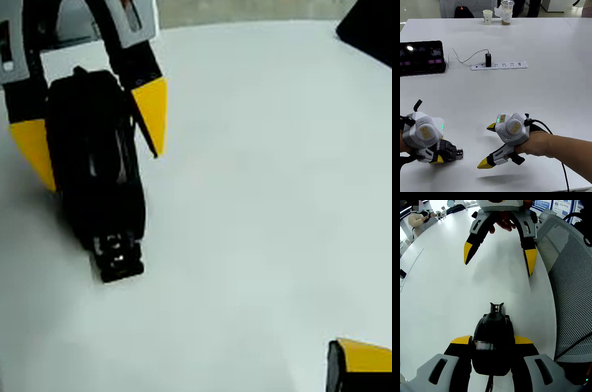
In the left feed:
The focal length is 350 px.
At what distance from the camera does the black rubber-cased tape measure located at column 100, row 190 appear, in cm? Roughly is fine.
~18 cm.
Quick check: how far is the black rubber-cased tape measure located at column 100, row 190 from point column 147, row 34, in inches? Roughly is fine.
~4 in.
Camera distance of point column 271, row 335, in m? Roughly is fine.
~0.17 m.
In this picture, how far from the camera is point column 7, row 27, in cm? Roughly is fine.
~15 cm.
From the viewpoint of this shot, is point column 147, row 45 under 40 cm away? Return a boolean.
True
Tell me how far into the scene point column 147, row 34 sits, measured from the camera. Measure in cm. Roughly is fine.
~18 cm.
